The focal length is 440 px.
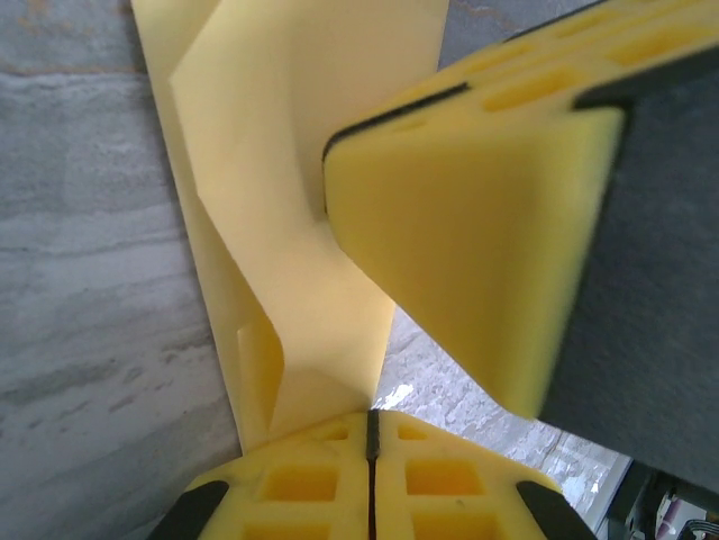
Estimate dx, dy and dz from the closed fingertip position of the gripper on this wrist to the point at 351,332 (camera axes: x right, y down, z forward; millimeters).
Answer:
(-4, -23, -7)

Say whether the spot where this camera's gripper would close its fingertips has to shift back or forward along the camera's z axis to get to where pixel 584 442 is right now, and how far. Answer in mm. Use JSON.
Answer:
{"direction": "forward", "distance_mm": 115}

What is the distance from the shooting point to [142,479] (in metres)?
0.064

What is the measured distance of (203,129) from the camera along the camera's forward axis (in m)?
0.061

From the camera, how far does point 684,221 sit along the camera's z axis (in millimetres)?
34

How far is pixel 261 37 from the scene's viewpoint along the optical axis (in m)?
0.064

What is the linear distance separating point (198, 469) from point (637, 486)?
1.000ft

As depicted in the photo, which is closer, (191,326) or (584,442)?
(191,326)

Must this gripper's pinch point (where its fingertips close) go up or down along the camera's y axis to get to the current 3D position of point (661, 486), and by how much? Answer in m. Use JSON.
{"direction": "down", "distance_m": 0.114}

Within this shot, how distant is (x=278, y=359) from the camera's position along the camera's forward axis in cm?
7.6

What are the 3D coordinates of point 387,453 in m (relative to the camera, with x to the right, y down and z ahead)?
(0.004, 0.029, 0.070)

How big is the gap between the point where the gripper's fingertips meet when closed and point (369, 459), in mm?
25

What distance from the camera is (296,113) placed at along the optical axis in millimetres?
70

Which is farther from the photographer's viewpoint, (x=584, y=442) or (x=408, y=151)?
(x=584, y=442)

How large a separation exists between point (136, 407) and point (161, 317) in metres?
0.013

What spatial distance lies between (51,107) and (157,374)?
3.7 centimetres

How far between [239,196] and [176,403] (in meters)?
0.033

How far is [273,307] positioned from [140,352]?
0.021 meters

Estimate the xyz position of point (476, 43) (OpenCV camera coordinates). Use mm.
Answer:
(26, -52, 101)

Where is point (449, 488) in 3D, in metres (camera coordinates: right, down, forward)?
(0.014, 0.035, 0.070)

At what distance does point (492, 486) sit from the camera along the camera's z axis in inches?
2.41

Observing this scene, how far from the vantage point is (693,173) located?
3.3 centimetres

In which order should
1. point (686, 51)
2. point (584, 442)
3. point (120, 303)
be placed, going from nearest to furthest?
point (686, 51) → point (120, 303) → point (584, 442)

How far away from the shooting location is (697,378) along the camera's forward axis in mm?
38

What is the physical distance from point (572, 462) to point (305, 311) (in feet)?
0.592

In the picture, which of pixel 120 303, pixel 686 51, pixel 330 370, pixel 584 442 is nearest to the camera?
pixel 686 51

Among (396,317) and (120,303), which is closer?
(120,303)
